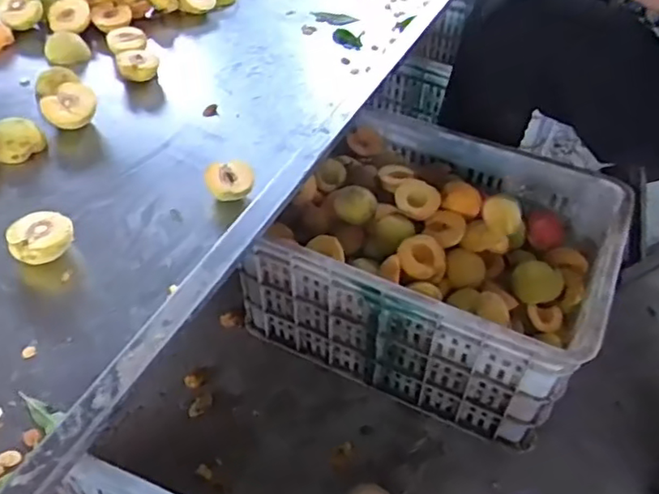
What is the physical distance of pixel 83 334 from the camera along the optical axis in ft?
1.913

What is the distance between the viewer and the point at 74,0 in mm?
871

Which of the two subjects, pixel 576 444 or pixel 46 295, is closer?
pixel 46 295

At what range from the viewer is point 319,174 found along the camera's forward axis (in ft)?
3.187

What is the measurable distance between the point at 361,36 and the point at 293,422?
618 mm

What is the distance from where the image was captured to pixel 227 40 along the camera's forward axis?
0.933 m

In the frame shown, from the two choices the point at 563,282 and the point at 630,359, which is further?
the point at 630,359

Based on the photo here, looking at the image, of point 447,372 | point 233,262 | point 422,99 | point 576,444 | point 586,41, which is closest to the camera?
point 233,262

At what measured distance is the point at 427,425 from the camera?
0.919m

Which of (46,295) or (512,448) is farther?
(512,448)

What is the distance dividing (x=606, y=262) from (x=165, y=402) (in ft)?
2.211

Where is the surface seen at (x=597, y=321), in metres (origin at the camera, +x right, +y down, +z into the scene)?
(0.320, 0.089, 0.724)

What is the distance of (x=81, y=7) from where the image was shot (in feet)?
2.853

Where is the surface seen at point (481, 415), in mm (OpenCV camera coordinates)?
(222, 246, 881)

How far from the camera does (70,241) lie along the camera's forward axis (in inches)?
24.58

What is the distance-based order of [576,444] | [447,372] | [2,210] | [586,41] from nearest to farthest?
[2,210], [447,372], [576,444], [586,41]

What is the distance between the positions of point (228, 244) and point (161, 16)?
1.740 feet

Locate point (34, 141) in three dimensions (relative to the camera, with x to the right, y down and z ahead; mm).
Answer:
(-349, -125, 709)

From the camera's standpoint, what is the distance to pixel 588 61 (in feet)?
3.506

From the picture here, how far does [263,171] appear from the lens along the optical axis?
2.372 feet

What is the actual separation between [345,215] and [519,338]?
0.313 meters

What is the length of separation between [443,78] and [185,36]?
1.590 ft

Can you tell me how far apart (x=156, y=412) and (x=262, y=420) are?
0.165 metres
